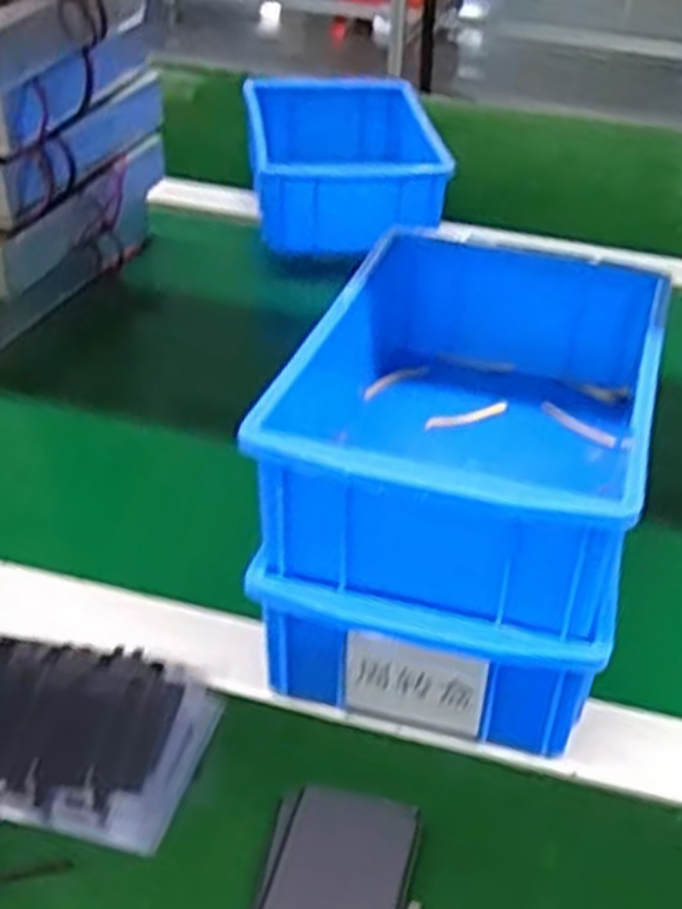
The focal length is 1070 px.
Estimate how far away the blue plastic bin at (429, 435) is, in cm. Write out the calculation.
Opposite edges: (238, 427), (641, 514)
Physical size ≈ 16.8 cm
Size in pixels = √((641 - 238)² + (514 - 427)²) = 412 px
Distance from the camera = focal length × physical size / size in pixels = 1070 × 16.8 / 412 = 43.6 cm
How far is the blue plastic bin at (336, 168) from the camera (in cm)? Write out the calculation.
Opposite edges: (249, 167), (455, 167)
Physical size ≈ 15.5 cm
Size in pixels = 455 - 249 = 206 px
Distance from the camera = focal length × physical size / size in pixels = 1070 × 15.5 / 206 = 80.5 cm
